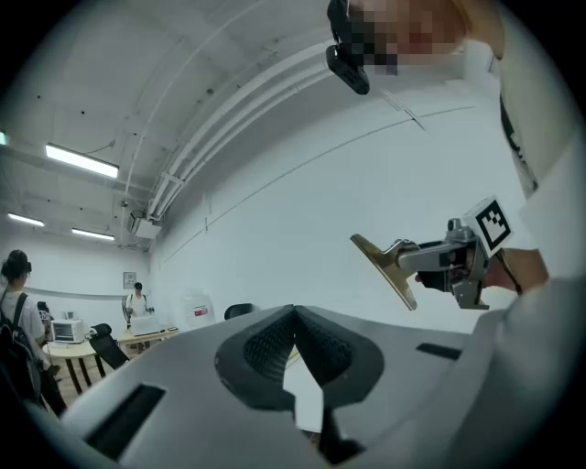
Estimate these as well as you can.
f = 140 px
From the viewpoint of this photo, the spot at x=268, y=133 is 5 feet away.
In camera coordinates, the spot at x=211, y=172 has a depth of 6 feet.
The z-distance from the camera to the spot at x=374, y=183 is 3 feet.
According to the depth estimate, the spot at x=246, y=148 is 5 feet from the camera.
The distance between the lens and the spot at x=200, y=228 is 6 feet.
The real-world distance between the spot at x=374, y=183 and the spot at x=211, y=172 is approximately 7 feet.
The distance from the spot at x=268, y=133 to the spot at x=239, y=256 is 5 feet.
